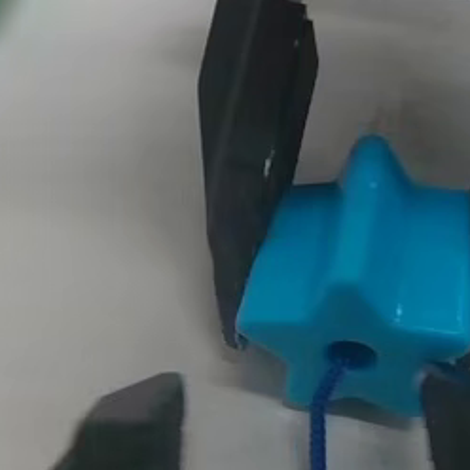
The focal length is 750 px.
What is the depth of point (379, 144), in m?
0.111
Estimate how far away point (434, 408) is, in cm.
9.0
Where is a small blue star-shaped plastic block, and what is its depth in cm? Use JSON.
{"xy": [364, 268], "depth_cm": 9.7}
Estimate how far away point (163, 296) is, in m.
0.133
